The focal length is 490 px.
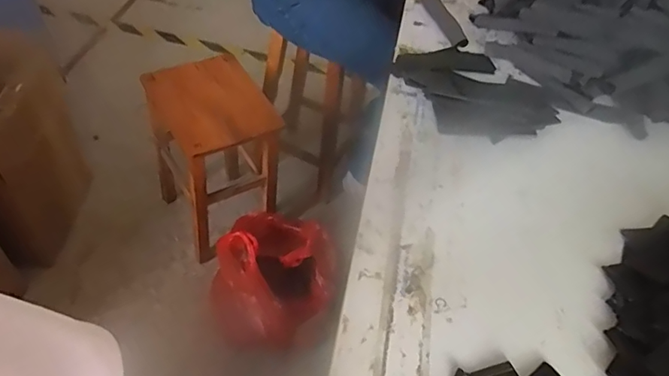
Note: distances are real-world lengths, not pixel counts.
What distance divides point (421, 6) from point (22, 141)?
1.037 metres

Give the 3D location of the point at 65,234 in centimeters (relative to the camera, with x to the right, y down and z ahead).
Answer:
(-80.4, 13.8, 146.7)

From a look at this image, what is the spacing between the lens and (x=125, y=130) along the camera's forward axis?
6.012 feet

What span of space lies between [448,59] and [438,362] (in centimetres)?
55.9

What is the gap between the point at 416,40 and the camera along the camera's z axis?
901 mm

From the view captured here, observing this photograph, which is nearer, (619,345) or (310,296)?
(619,345)

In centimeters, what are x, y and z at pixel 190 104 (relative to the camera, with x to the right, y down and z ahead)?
(-38.2, -22.2, 130.1)

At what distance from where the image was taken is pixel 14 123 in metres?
1.209

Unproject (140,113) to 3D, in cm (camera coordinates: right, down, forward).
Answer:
(-73.8, -28.4, 186.3)

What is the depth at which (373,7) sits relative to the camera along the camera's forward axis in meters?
1.167

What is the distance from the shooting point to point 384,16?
1204 millimetres

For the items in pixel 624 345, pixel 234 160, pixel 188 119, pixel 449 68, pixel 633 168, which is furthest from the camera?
pixel 234 160

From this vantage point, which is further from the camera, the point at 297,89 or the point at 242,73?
the point at 297,89

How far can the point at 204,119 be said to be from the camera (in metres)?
1.310

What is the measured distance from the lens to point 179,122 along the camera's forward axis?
1.320m

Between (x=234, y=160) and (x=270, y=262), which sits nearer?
(x=270, y=262)

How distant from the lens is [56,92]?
4.072 feet

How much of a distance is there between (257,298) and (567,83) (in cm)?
82.5

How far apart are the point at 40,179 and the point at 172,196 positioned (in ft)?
1.203

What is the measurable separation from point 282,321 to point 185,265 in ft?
1.304

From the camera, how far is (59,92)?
124.7 cm

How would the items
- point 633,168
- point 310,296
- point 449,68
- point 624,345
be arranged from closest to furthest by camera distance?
point 624,345 → point 633,168 → point 449,68 → point 310,296

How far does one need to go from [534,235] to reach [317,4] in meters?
0.735
